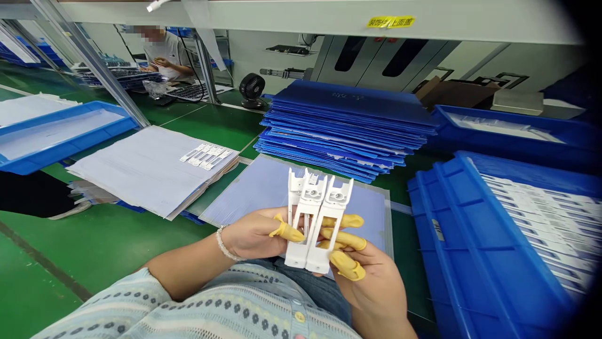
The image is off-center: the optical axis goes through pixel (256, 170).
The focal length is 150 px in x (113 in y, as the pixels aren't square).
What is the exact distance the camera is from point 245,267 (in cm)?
33.6

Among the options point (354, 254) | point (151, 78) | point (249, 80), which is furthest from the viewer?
point (151, 78)

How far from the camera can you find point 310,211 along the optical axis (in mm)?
173

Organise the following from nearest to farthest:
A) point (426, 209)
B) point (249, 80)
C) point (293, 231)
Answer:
point (293, 231)
point (426, 209)
point (249, 80)

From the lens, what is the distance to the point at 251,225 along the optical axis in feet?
0.557

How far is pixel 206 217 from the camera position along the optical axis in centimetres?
43.6

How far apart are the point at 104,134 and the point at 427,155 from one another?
166.6cm

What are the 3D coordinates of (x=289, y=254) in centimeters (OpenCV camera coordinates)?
(3.9, 13.3, 17.5)

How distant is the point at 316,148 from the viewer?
0.569m

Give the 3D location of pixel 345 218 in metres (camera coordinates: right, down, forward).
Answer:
(0.101, 0.074, 0.167)

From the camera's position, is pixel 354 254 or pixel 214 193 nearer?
pixel 354 254

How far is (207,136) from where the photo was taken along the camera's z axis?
1.253 m

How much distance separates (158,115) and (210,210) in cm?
123.0

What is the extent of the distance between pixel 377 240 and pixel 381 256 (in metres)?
0.335

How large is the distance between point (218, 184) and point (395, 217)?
592 millimetres

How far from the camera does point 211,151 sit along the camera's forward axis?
22.94 inches

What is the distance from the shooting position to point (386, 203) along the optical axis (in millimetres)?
487

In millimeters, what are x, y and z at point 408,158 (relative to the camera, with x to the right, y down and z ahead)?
(942, -92, 914)

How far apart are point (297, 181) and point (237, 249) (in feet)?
0.448

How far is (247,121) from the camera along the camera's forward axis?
1.145 meters

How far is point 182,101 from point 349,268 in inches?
55.88

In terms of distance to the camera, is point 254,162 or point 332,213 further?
point 254,162

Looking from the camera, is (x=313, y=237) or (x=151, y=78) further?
(x=151, y=78)
